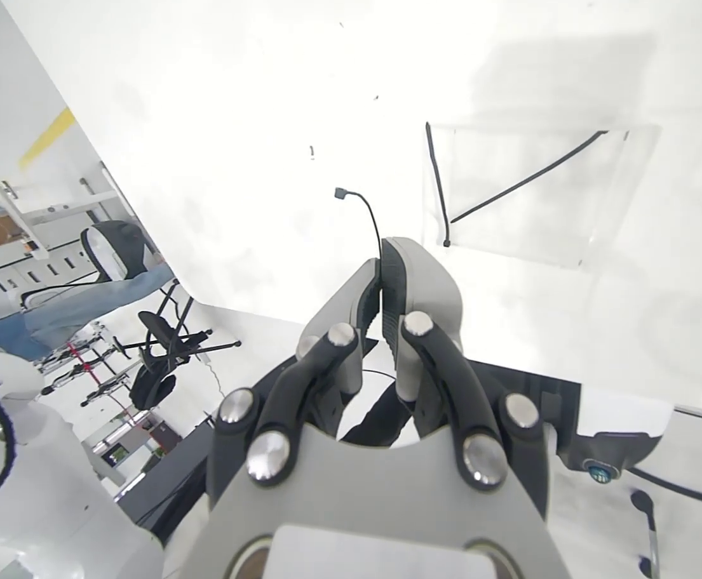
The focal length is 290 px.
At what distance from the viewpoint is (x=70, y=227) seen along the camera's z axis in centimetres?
281.9

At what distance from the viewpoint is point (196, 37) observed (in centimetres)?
23.7

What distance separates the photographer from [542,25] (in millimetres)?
111

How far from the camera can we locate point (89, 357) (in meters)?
4.365

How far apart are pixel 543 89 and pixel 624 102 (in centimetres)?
3.6

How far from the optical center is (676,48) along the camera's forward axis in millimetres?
92

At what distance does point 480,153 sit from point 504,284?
0.095 metres

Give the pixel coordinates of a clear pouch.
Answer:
(551,216)

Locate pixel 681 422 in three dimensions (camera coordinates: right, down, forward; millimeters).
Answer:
(987, 392, 798)

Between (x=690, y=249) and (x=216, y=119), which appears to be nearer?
(x=690, y=249)

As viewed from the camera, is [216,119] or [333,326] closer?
[333,326]

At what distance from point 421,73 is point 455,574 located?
20.4 cm

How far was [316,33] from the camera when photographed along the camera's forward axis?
17.5 centimetres

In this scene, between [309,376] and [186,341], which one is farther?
[186,341]

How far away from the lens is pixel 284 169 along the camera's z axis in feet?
0.867

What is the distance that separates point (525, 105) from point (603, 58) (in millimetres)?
34

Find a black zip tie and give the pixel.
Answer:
(373, 216)

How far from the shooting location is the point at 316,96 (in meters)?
0.202

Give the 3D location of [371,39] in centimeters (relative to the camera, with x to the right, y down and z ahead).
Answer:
(1.3, -15.6, 15.7)
